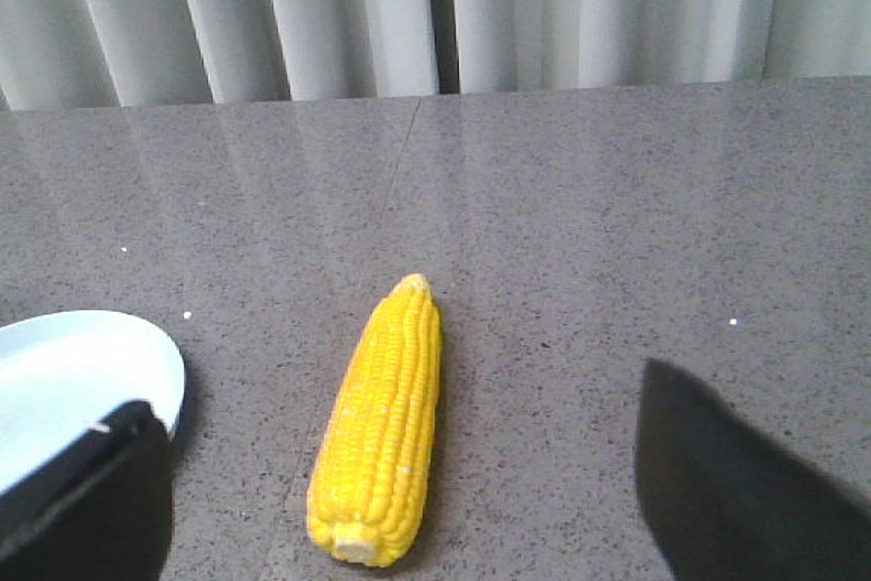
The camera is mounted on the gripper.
left or right from the jaws to the corn at [365, 495] - left
the plate at [0, 403] fingertip range - 403 millimetres
end effector advance needed to reach the corn at [365, 495] - 156 millimetres
